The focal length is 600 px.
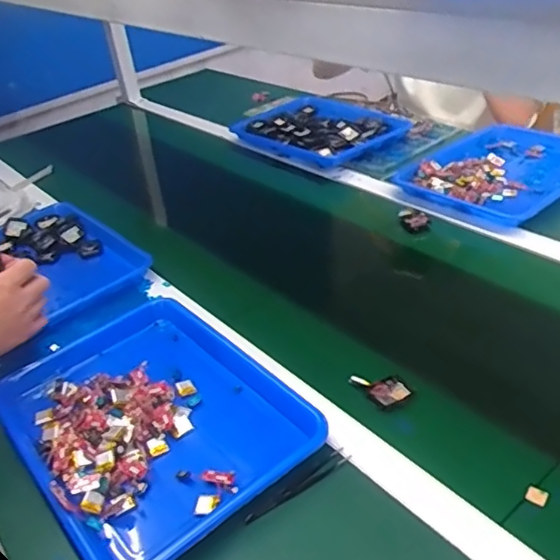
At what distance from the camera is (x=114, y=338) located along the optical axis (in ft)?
2.44

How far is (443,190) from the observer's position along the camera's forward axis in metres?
0.95

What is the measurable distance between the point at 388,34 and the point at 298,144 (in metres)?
0.80

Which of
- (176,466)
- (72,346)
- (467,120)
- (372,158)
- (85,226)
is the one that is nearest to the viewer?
(176,466)

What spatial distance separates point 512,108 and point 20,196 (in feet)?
3.09

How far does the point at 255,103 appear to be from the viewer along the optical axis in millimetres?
1496

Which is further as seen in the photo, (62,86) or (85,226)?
(62,86)

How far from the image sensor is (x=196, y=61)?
2.19 m

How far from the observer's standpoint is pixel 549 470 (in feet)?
1.80

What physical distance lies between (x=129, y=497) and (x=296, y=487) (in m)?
0.15

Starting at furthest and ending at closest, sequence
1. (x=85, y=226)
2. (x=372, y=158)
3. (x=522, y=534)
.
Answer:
(x=372, y=158)
(x=85, y=226)
(x=522, y=534)

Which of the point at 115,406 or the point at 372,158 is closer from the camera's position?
the point at 115,406

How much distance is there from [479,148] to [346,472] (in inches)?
29.02

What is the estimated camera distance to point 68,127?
1614 mm

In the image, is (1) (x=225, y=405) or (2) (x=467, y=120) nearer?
(1) (x=225, y=405)

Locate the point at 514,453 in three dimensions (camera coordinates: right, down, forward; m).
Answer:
(0.220, 0.163, 0.566)

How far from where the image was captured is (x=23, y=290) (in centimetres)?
64.1

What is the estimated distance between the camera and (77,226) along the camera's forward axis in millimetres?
976

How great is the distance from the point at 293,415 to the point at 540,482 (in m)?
0.23

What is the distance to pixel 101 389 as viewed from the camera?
0.66 m

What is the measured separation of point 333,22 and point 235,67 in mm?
2059

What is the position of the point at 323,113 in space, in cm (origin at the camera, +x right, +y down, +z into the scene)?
(9.4, -36.4, 132.0)

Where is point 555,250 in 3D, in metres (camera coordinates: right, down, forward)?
(0.381, -0.041, 0.838)
